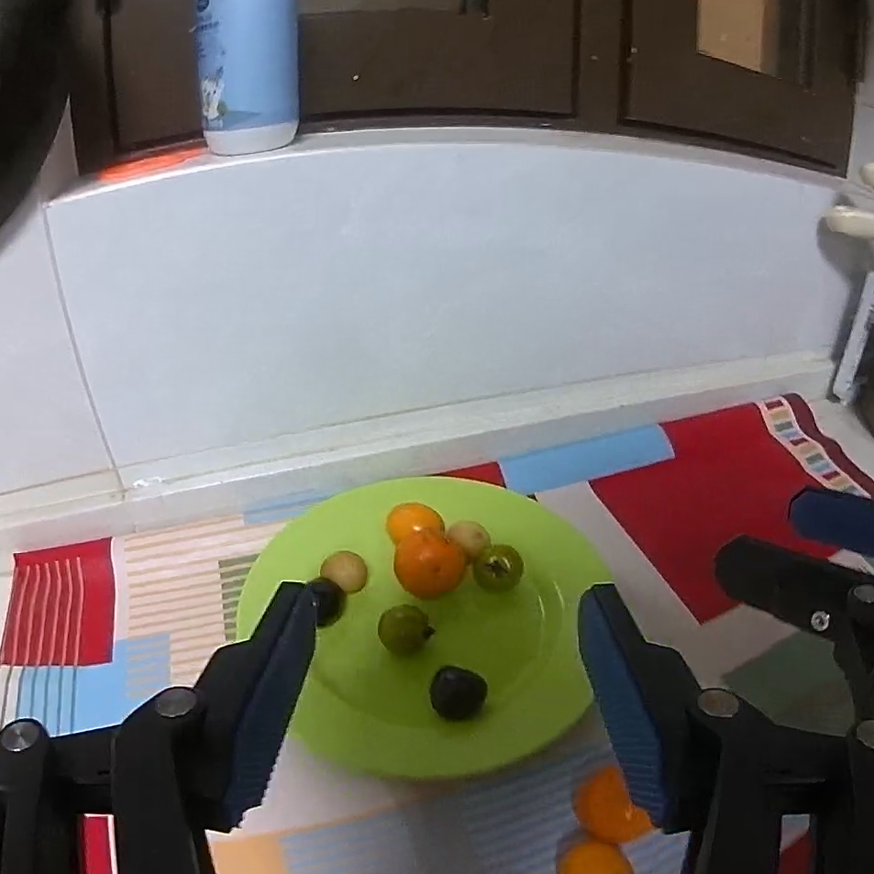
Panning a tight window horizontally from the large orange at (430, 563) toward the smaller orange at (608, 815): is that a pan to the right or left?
Right.

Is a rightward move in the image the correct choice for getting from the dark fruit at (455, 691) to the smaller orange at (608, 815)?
Yes.

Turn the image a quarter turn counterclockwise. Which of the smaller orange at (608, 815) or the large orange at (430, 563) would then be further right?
The smaller orange.

